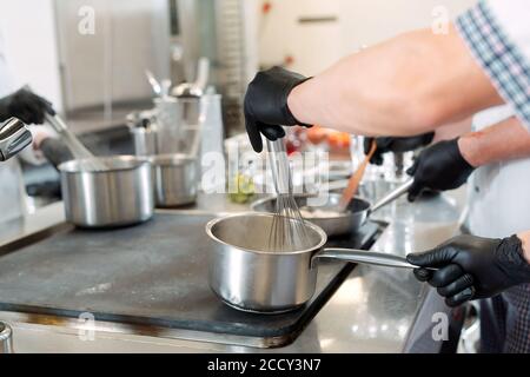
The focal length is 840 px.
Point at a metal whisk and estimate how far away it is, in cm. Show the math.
Pixel: (285, 205)
Edges: (276, 140), (291, 250)
Apparent span = √((291 − 276)² + (250 − 140)²) = 111 px
Physical span ≈ 16.7 cm
Distance from the camera = focal length × physical span ÷ apparent span = 840 × 16.7 ÷ 111 = 126.4 cm
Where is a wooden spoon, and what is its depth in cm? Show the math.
Pixel: (356, 180)
Edges: (339, 210), (375, 140)
Apparent span = √((375 − 339)² + (210 − 140)²) = 79 px
Physical span ≈ 14.7 cm
Distance from the camera = focal length × physical span ÷ apparent span = 840 × 14.7 ÷ 79 = 156.3 cm
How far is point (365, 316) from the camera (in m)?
1.201
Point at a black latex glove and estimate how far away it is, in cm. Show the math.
Pixel: (270, 105)
Edges: (256, 151), (280, 67)
Apparent span = √((280 − 256)² + (151 − 67)²) = 87 px
Physical span ≈ 12.4 cm
Distance from the camera = focal length × physical span ÷ apparent span = 840 × 12.4 ÷ 87 = 119.7 cm
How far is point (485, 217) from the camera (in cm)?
158.0
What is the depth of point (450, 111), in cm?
97.7
